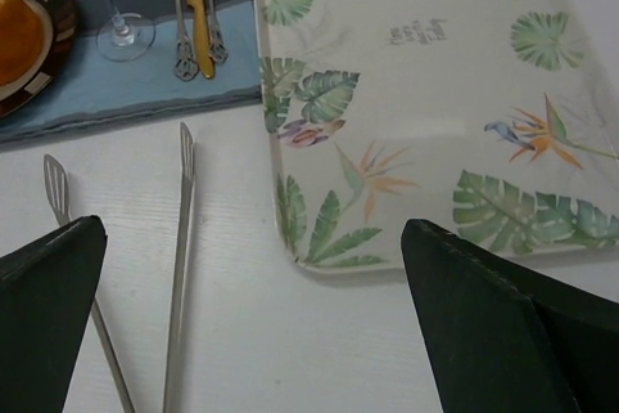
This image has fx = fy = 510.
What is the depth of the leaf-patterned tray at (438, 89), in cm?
47.8
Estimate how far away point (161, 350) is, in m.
0.404
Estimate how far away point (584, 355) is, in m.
0.067
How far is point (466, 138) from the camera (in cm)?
44.8
